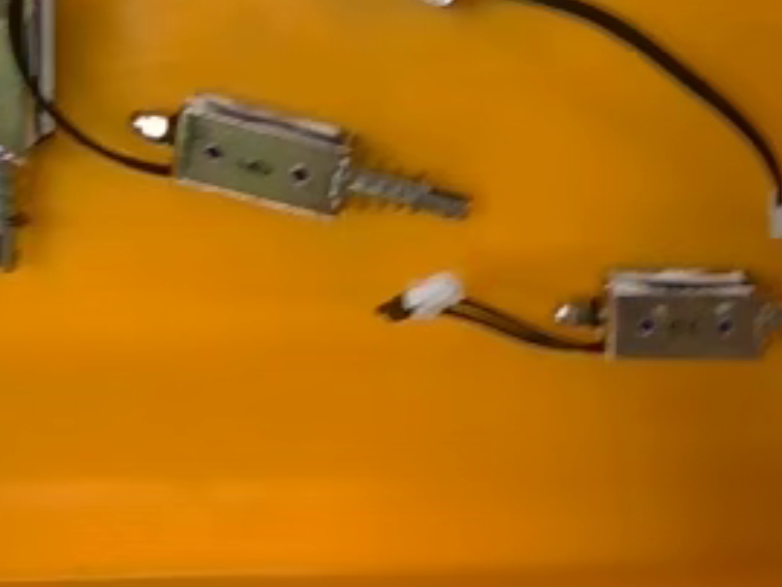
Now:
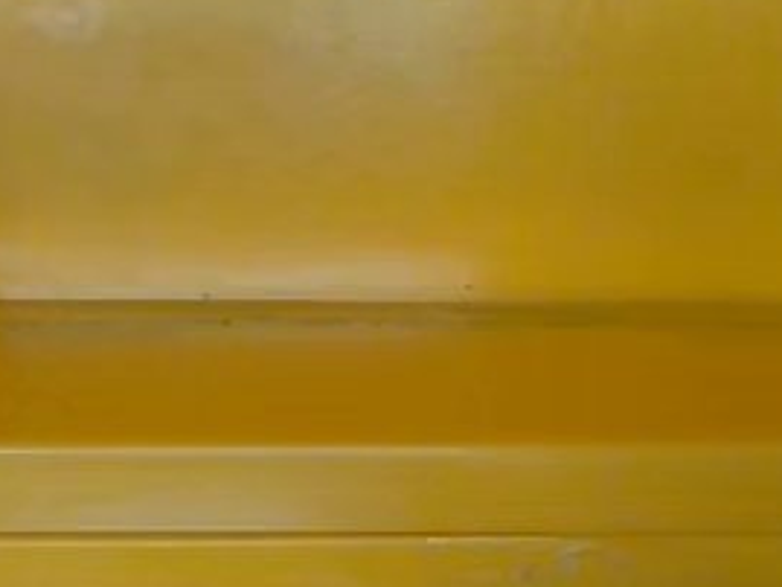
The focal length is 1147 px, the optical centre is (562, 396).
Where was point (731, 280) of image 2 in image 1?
[319, 556]
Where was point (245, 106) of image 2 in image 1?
out of view
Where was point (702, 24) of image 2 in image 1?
[258, 339]
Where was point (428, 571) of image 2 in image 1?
out of view
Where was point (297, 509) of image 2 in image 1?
out of view
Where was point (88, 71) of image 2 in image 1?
out of view
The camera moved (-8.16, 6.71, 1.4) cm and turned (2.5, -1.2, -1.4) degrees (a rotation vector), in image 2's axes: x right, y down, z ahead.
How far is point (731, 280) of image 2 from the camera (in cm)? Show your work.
In image 1: (319, 556)
Lens distortion: small
With the camera's turn undone = (319, 556) rotated by (-2.5, 1.2, 1.4) degrees = (338, 601)
Shift in x = 338 - 731 = -393 px
Pixels from centre = 338 - 562 = -224 px
Depth = (focal length × move right - pixels from centre × move ahead) / shift = (1147 × (-8.16) - (-224) × 1.4) / (-393) = (-9359.52 - (-313.6)) / (-393) = -9045.92 / (-393) = 23.0 cm
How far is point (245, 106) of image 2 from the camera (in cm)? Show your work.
In image 1: out of view, so can't triangulate
Depth ≈ 21.6 cm
